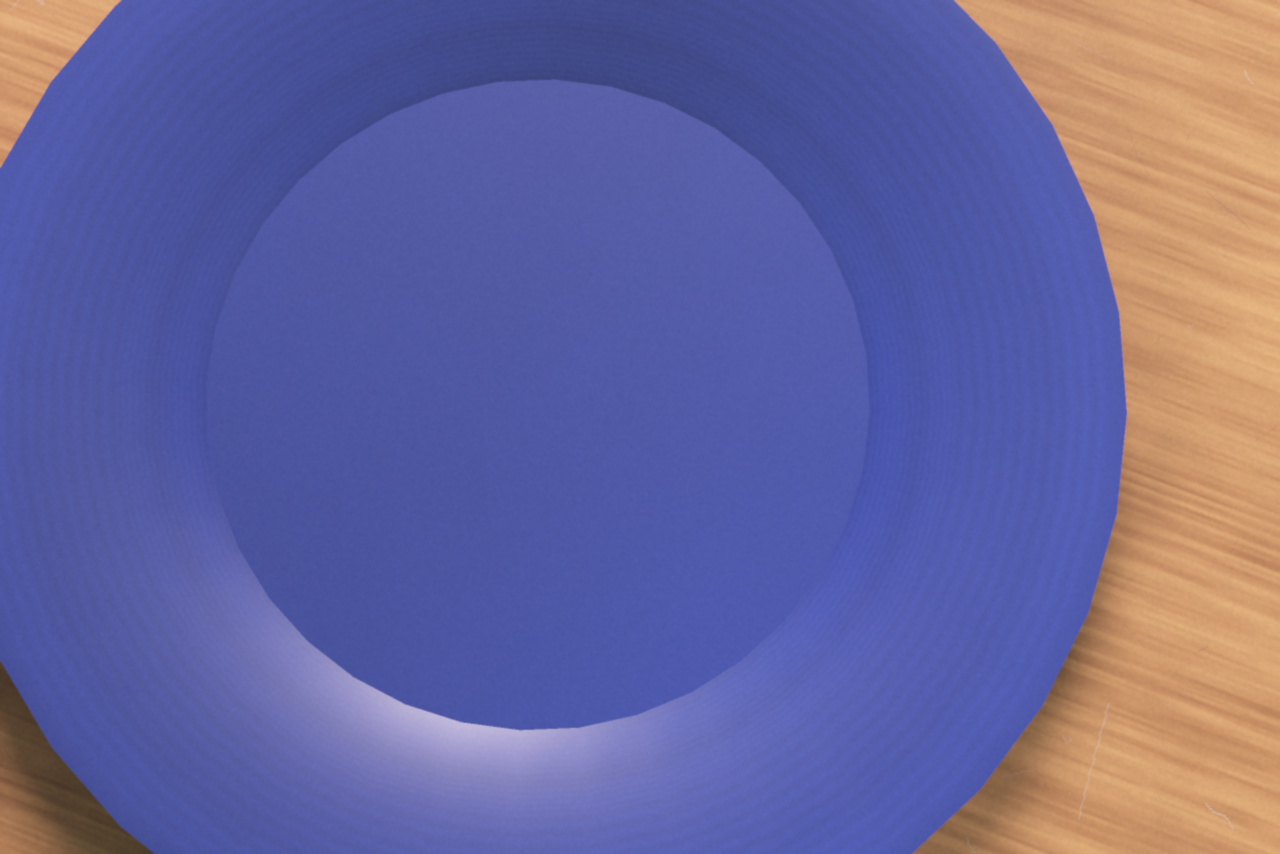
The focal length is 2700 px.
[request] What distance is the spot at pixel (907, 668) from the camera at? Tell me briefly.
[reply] The spot at pixel (907, 668) sits about 19.7 in away.
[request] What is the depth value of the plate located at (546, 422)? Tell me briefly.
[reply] Estimated at 20.3 in.
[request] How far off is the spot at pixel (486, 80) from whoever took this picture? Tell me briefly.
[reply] It's about 20.8 in away.
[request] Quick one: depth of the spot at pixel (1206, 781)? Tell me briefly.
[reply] Around 20.0 in.
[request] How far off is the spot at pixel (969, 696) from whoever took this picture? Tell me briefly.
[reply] Looks like 19.6 in.
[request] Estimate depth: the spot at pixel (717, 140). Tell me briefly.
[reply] Its depth is about 20.7 in.
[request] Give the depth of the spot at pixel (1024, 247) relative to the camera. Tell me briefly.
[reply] 20.2 in from the camera.
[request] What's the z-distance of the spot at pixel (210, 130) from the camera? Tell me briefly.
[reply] Its depth is about 20.5 in.
